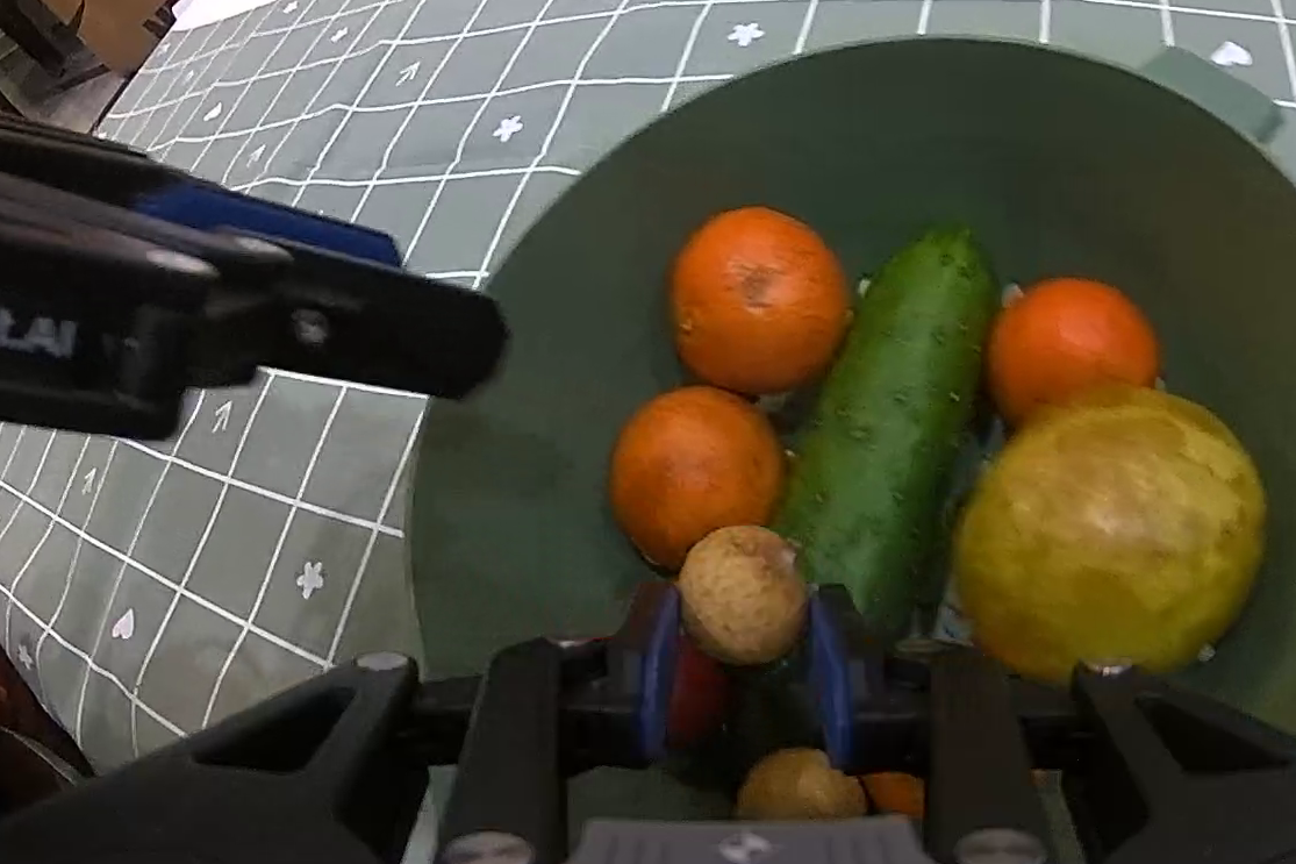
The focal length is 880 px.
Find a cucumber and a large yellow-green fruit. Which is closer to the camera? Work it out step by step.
Cucumber: at (866, 487), depth ≈ 18.6 cm
Large yellow-green fruit: at (1111, 535), depth ≈ 14.4 cm
Compare the depths: 14.4 < 18.6
Closer to the camera: large yellow-green fruit
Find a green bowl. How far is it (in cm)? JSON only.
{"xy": [1138, 183], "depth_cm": 18.0}
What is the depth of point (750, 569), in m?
0.144
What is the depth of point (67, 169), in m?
0.116
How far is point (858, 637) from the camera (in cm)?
11.4
